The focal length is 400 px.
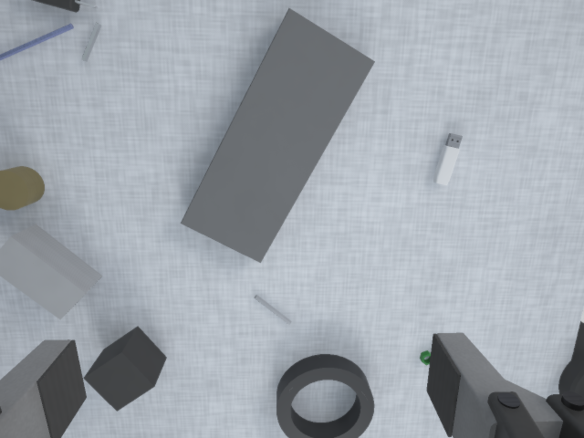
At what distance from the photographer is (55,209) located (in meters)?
0.39

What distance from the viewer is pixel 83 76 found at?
354mm

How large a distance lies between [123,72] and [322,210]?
0.22 meters

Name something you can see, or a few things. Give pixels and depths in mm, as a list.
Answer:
- box [276,136]: 351 mm
- cube [126,369]: 381 mm
- cylinder [20,187]: 351 mm
- block [46,270]: 360 mm
- plug [447,159]: 380 mm

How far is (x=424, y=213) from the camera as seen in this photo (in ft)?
1.32

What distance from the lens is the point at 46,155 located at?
371mm

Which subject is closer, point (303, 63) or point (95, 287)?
point (303, 63)

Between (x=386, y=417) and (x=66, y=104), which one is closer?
(x=66, y=104)

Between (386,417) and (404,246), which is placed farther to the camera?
(386,417)

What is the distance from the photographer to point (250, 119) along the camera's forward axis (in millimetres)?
346

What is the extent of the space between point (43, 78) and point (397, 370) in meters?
0.46

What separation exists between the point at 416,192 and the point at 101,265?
1.054 ft

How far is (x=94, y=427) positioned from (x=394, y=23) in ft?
1.71

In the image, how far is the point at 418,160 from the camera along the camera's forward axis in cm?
38.9

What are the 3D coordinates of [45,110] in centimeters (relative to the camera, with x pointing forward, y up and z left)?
(36.1, 9.7, 22.1)

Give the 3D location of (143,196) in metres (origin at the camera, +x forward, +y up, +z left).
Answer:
(0.385, 0.021, 0.142)

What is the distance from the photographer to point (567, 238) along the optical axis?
418mm

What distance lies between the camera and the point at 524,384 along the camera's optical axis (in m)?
0.47
